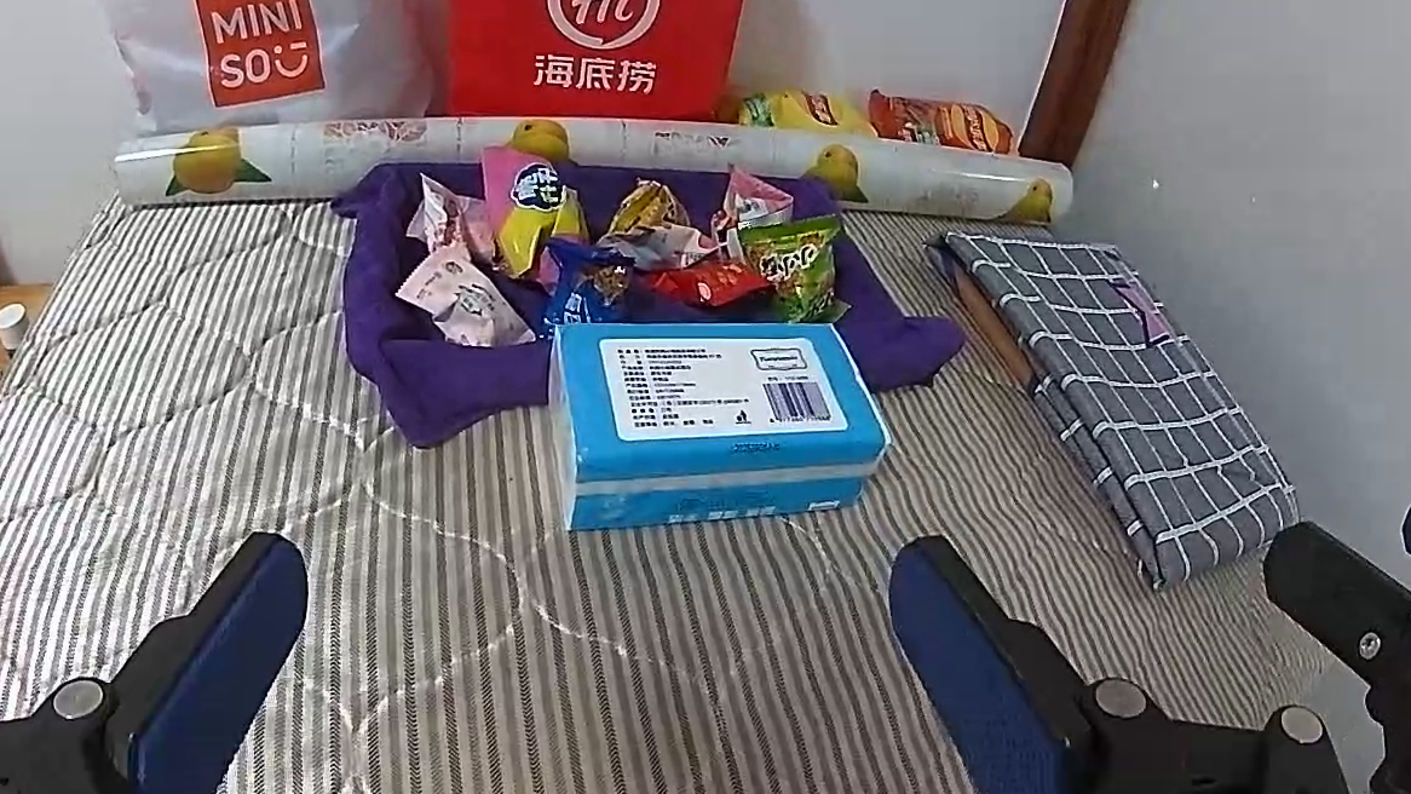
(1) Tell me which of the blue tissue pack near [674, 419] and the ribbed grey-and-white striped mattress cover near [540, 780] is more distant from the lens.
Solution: Looks like the blue tissue pack.
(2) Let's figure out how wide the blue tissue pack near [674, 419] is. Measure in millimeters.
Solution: 96 mm, roughly.
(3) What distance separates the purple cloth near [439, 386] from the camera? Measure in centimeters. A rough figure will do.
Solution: 37 cm from the camera.
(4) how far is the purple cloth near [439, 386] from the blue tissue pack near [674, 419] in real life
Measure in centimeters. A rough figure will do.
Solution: Close to 12 cm.
